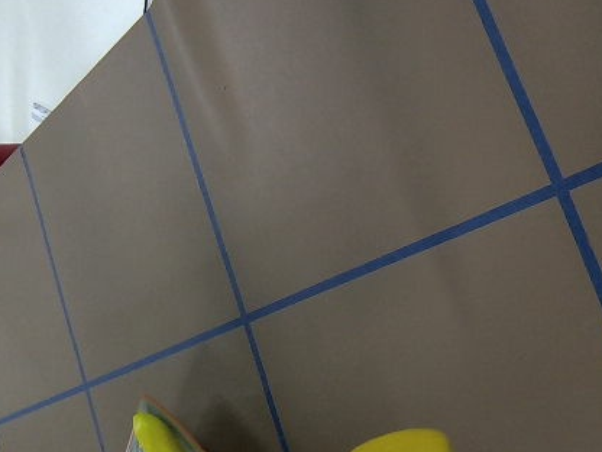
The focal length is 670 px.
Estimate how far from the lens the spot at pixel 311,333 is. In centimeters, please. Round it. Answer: 70 cm
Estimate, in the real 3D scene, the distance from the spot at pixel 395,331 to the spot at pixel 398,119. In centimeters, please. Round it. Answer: 20 cm
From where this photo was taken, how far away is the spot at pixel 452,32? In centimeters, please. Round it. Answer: 55 cm
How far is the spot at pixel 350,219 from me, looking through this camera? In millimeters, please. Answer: 645 mm
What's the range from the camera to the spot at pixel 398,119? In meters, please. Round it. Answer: 0.59 m
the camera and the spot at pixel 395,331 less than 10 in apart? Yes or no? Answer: no
